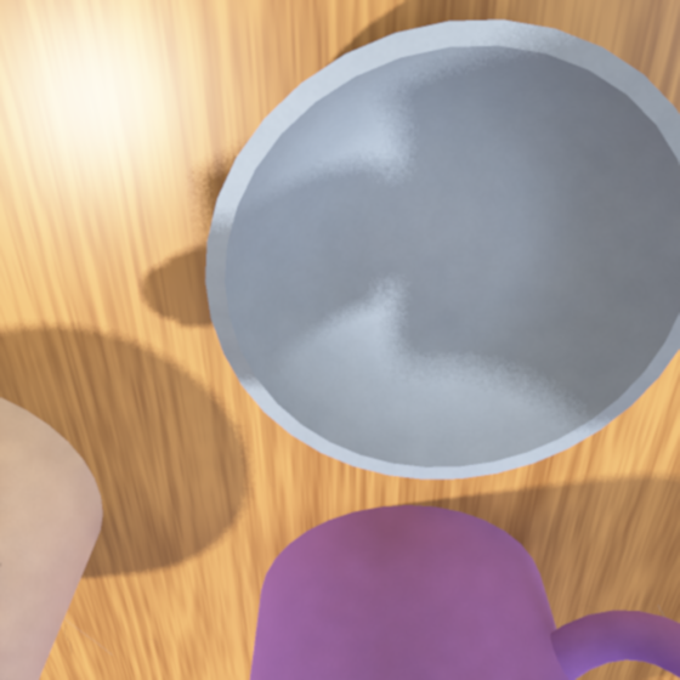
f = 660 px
- Figure out the distance from the fingertips to the bowl @ (453, 250).
- 5.6 cm
- Figure out the distance from the fingertips to the point at (647, 394).
- 8.5 cm
- Figure out the distance from the fingertips to the point at (545, 655).
- 7.7 cm
- Figure out the distance from the fingertips to the point at (590, 145).
- 6.9 cm
